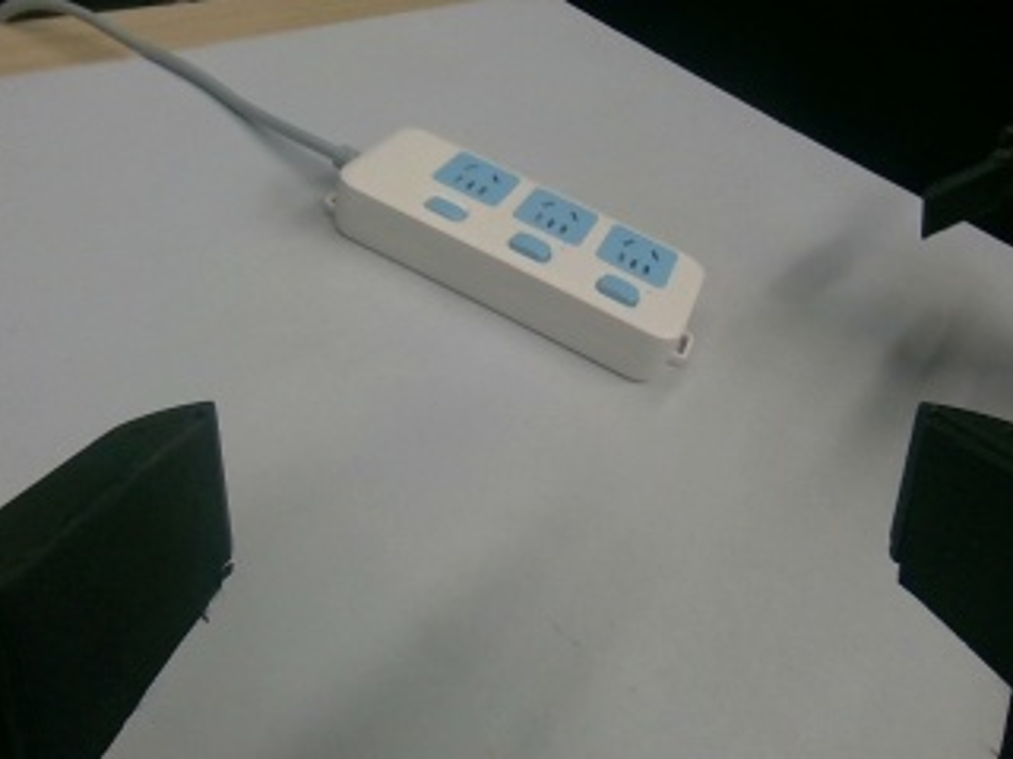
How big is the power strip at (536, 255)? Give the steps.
True size ≈ 16.6 cm
Edges: (350, 162), (684, 329)
Size in the image = √((684 − 350)² + (329 − 162)²) = 373 px
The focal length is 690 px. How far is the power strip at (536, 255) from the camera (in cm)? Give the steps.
Depth = focal length × true size ÷ size in the image = 690 × 16.6 ÷ 373 = 30.7 cm
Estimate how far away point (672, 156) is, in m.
0.456
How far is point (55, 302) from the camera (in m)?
0.256
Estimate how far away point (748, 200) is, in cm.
44.0
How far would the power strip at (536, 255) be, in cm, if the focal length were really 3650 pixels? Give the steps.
Depth = focal length × true size ÷ size in the image = 3650 × 16.6 ÷ 373 = 162.4 cm
